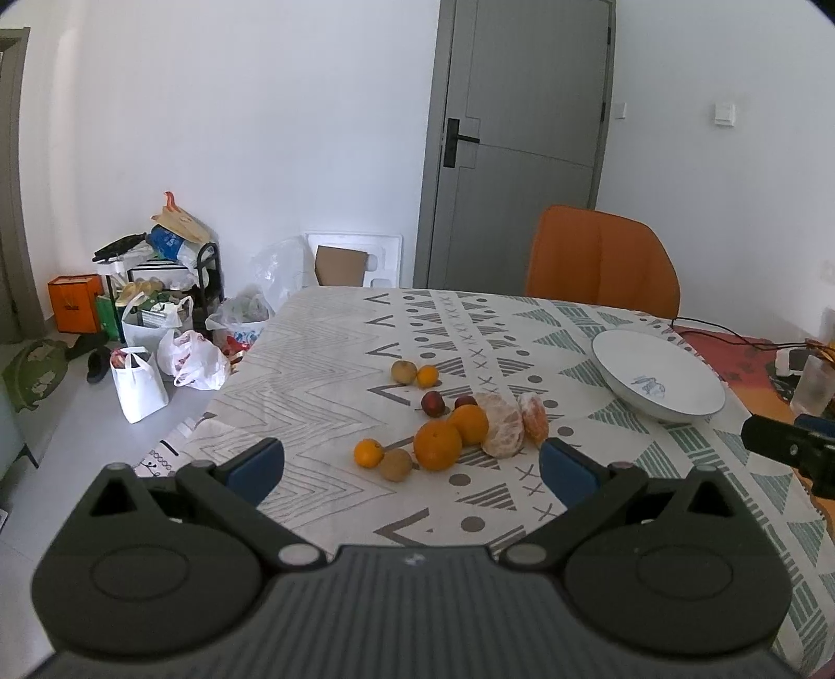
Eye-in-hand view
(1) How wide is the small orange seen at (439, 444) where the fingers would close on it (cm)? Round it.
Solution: 4 cm.
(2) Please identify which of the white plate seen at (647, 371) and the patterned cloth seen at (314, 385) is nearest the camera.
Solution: The patterned cloth.
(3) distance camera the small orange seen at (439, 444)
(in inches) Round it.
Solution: 12 in.
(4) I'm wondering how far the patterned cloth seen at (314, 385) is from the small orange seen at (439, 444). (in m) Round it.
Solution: 0.17 m.
